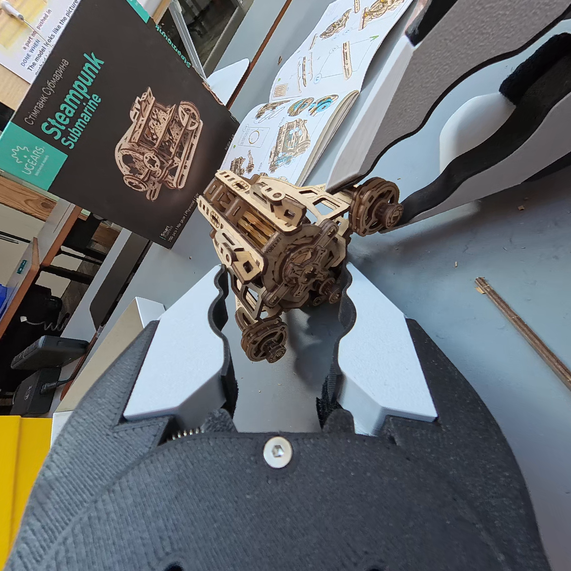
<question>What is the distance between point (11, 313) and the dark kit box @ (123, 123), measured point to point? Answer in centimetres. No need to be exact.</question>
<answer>158 centimetres</answer>
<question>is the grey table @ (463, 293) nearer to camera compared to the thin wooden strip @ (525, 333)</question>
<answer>no</answer>
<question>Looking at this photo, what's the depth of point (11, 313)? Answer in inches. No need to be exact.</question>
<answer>48 inches</answer>
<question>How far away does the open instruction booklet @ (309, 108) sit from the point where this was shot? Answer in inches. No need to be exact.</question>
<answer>9 inches</answer>
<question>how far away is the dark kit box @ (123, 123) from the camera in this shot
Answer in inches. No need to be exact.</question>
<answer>10 inches</answer>
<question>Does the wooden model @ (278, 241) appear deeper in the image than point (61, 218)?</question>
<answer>no</answer>
